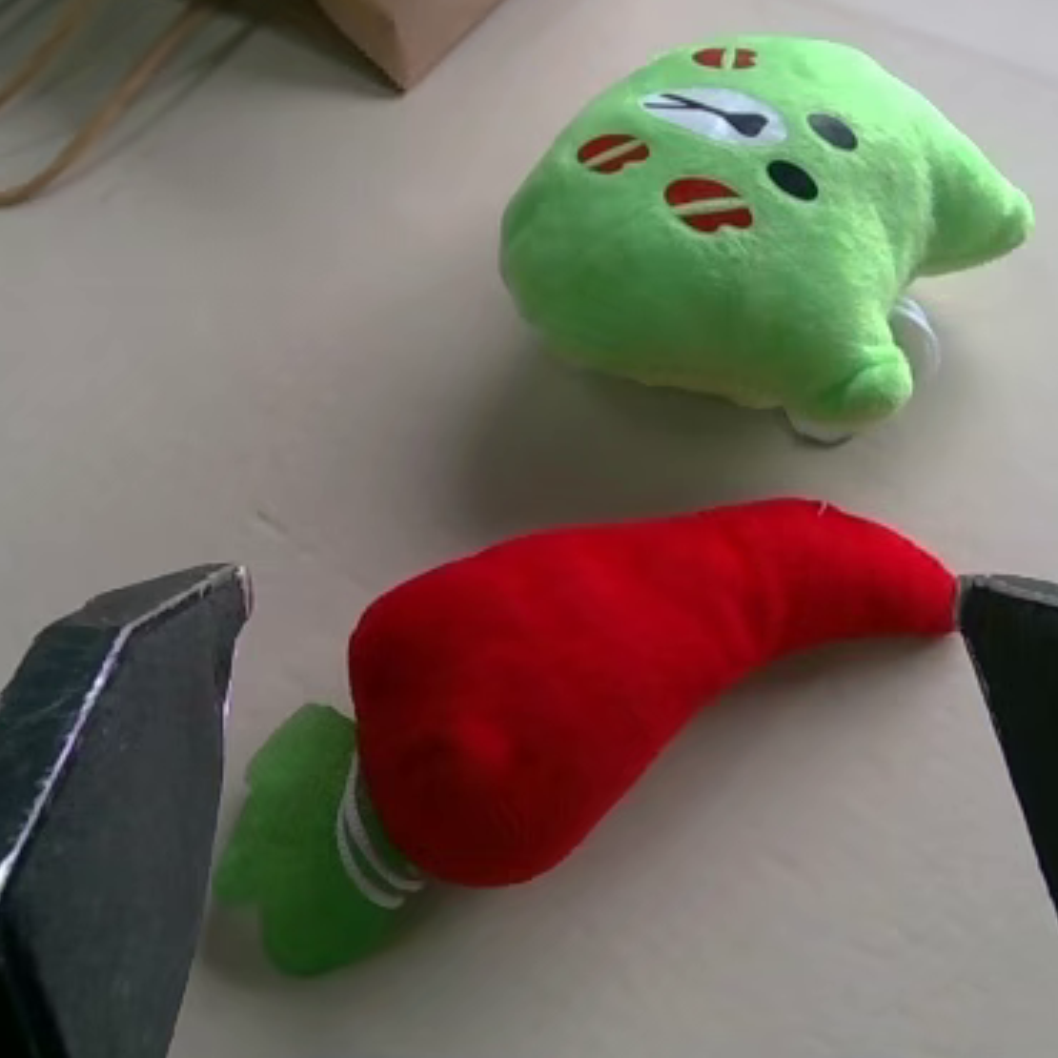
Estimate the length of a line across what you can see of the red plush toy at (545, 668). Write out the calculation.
True size ≈ 4.4 cm
Opposite edges: (477, 553), (620, 794)
Apparent size = √((620 − 477)² + (794 − 553)²) = 280 px
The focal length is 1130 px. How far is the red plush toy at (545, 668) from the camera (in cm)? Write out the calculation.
Distance = focal length × true size ÷ apparent size = 1130 × 4.4 ÷ 280 = 17.8 cm
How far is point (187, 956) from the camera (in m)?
0.081
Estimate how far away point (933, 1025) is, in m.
0.164
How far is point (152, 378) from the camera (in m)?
0.246
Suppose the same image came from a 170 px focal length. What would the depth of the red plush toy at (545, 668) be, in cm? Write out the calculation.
Distance = focal length × true size ÷ apparent size = 170 × 4.4 ÷ 280 = 2.7 cm
